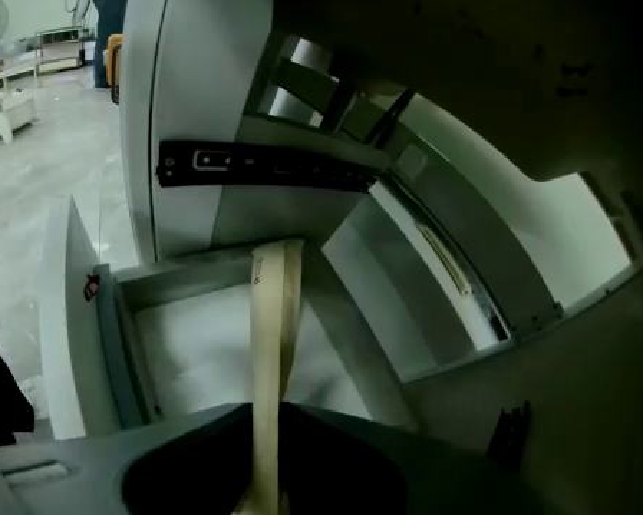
**Question:** Could you estimate how far the drawer at 187,355 is from the camera?
**Answer:** 16.5 cm

**Question:** Could you estimate how far the long flat tan strip at 273,346 is from the camera?
**Answer:** 10.3 cm

**Question:** Could you estimate how far the spot at 194,345 is from the camera?
**Answer:** 17.5 cm

